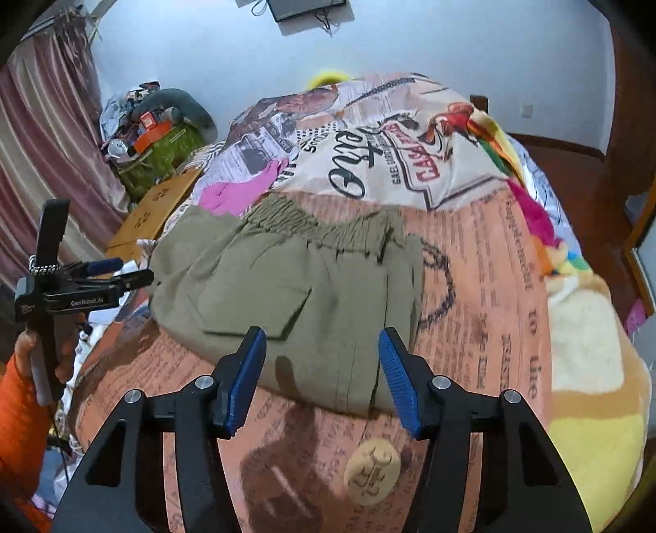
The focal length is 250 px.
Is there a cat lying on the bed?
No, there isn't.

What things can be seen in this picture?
There is a bed with a printed cover, an olive garment, striped curtains, a pile of items in the corner, a cardboard box, and black grippers.

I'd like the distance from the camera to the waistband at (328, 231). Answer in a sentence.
The depth is 24.4 centimetres.

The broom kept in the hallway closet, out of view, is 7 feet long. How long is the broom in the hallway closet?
The broom in the hallway closet is 7 feet long.

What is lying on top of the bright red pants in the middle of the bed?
The pants are olive green, not red, and nothing is lying on them.

